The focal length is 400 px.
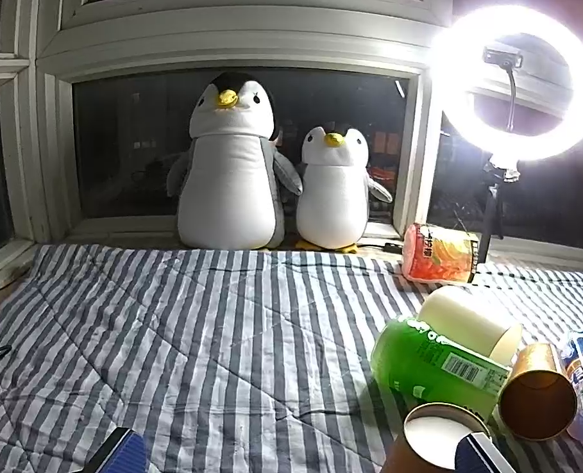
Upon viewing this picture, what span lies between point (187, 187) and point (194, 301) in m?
0.221

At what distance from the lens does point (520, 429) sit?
0.919 ft

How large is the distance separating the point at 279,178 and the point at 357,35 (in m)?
0.281

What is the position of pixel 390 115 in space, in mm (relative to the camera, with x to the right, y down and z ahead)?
(181, -234, 703)

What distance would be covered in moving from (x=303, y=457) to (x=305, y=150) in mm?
488

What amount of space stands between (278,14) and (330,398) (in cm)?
58.0

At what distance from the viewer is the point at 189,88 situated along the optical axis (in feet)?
2.253

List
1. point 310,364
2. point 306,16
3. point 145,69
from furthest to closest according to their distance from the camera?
1. point 145,69
2. point 306,16
3. point 310,364

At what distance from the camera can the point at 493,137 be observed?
578mm

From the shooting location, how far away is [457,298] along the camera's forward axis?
0.375m

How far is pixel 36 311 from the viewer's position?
433 mm

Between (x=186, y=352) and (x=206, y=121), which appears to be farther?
(x=206, y=121)

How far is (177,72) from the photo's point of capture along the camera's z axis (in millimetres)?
674

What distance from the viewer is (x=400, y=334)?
0.325m

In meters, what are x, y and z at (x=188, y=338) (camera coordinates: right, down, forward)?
(-0.111, 0.106, 0.403)

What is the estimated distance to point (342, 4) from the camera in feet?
1.902

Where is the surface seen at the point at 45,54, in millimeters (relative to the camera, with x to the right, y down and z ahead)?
(-455, -372, 584)

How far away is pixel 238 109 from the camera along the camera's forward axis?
0.574 metres

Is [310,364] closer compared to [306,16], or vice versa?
[310,364]

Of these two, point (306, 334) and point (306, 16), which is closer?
point (306, 334)

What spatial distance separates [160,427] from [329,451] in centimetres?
14.0

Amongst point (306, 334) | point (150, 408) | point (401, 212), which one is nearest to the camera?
point (150, 408)

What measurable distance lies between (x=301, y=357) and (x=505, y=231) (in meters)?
0.621
